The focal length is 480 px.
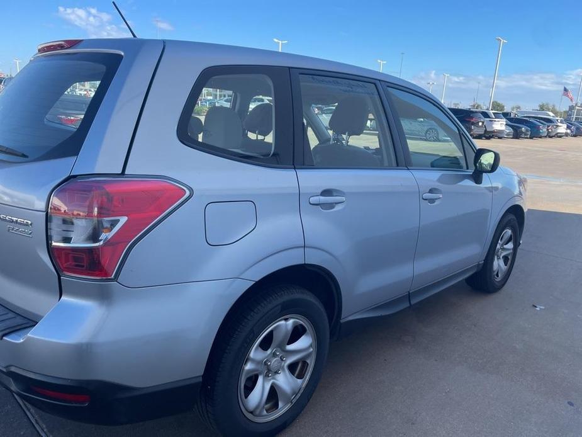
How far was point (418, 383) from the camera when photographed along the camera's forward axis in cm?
301

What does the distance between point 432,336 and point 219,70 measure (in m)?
2.57

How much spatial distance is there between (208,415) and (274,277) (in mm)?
671

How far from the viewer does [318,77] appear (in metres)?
2.68

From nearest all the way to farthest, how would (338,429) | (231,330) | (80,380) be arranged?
(80,380) < (231,330) < (338,429)

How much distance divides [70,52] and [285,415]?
2.08 meters

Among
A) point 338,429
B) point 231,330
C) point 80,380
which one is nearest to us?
point 80,380

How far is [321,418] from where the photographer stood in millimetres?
2637

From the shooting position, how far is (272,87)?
244 centimetres

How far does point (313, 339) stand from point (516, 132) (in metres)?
37.1

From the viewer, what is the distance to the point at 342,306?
106 inches

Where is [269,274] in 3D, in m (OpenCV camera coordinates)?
(-0.10, 0.26, 2.21)

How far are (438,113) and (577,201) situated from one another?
25.2ft

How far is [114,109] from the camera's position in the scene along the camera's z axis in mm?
1859

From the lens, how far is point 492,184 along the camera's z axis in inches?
156

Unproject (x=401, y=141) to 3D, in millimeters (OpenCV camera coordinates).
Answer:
(714, -497, 3117)

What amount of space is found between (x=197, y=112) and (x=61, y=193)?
640 millimetres

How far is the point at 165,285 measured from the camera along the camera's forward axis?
6.04ft

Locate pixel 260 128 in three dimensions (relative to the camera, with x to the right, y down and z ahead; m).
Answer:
(-0.15, -0.46, 2.46)

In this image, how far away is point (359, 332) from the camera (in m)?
3.67

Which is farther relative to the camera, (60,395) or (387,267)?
(387,267)

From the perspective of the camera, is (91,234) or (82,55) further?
(82,55)

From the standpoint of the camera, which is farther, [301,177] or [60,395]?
[301,177]
